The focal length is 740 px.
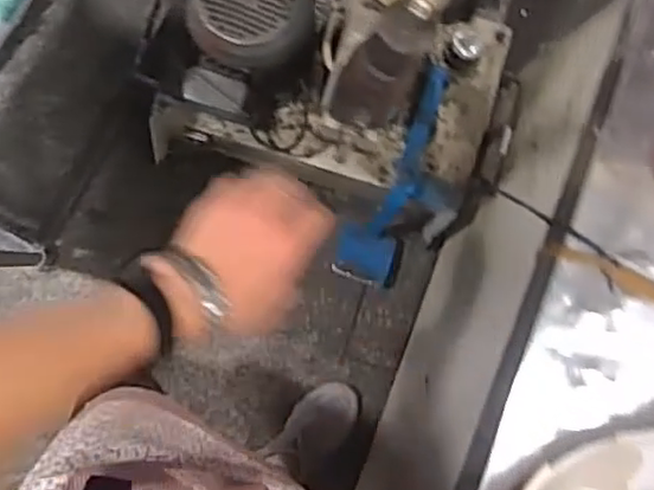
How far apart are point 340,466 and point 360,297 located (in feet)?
0.994

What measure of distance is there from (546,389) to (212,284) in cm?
36.5

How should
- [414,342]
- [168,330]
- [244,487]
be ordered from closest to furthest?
[168,330], [244,487], [414,342]

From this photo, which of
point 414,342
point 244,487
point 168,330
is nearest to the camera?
point 168,330

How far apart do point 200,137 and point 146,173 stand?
0.222 m

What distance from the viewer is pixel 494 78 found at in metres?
1.199

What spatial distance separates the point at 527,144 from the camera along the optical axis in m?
1.115

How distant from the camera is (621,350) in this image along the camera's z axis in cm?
71.7

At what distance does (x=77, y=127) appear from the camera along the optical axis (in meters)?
1.429

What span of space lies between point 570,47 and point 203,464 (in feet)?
2.557

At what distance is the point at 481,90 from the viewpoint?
1.179 meters

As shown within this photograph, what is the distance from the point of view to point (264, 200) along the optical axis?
1.869ft

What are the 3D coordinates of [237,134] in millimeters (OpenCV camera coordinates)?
(-140, -174, 1151)

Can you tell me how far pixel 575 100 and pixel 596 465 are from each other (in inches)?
19.69

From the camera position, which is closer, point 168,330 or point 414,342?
point 168,330

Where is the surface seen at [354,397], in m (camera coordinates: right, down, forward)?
(0.050, 0.271, 1.360)

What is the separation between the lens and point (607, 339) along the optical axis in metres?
0.715

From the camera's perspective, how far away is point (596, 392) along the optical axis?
2.356 feet

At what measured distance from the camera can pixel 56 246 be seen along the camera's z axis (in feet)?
4.500

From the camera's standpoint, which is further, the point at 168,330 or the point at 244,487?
the point at 244,487

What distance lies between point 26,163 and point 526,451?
1.066 meters

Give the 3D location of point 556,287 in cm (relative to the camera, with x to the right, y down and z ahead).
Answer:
(21.7, 3.9, 71.1)
